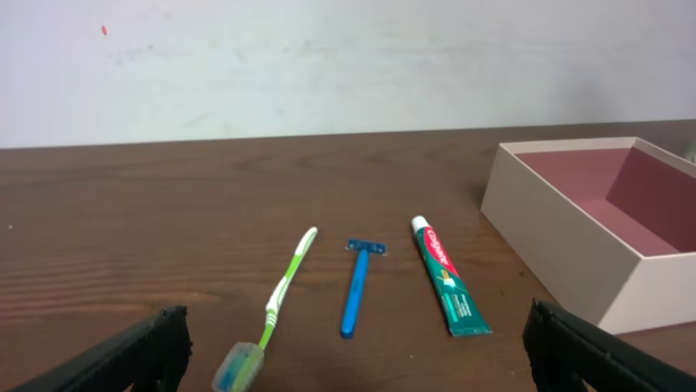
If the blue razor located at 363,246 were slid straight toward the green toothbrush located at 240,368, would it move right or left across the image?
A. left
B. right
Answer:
A
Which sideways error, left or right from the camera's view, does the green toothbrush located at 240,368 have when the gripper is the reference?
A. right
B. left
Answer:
B
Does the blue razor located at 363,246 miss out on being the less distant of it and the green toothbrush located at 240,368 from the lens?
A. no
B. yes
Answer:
B
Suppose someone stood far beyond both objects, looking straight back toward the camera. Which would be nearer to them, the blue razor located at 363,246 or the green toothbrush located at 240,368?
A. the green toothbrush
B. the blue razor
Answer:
B
